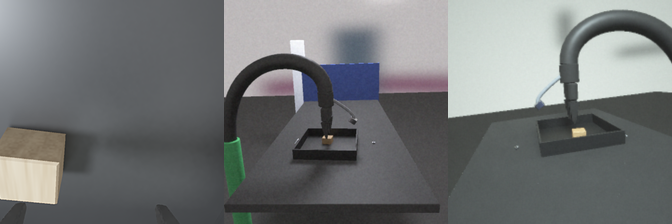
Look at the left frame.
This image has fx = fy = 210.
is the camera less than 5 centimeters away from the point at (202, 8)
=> no
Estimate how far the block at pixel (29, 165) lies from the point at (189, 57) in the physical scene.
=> 11.4 centimeters
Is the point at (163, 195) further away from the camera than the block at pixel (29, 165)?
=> yes
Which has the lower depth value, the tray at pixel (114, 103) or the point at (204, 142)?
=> the tray at pixel (114, 103)
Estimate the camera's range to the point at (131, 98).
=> 13.5 centimeters
